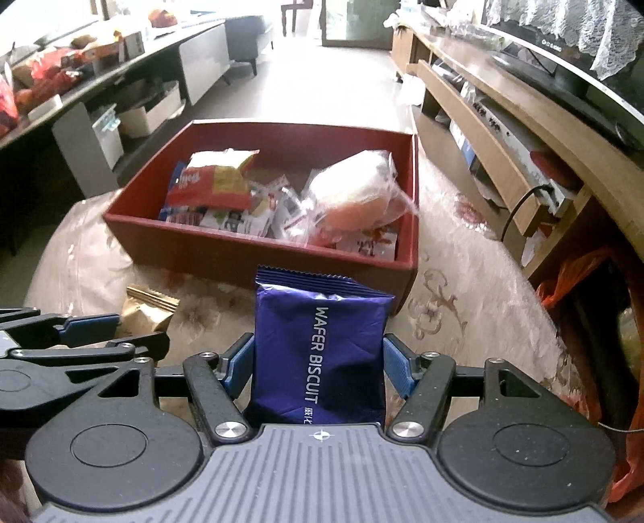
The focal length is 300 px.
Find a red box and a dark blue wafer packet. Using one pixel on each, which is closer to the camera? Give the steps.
Red box: at (289, 147), depth ~ 31.8 cm
Dark blue wafer packet: at (318, 327), depth ~ 12.5 cm
Depths: 12.5 < 31.8
Closer to the camera: dark blue wafer packet
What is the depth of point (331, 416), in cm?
11.5
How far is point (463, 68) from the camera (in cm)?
38.3
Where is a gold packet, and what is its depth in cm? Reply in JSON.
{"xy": [148, 311], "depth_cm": 16.9}
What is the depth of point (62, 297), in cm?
24.7
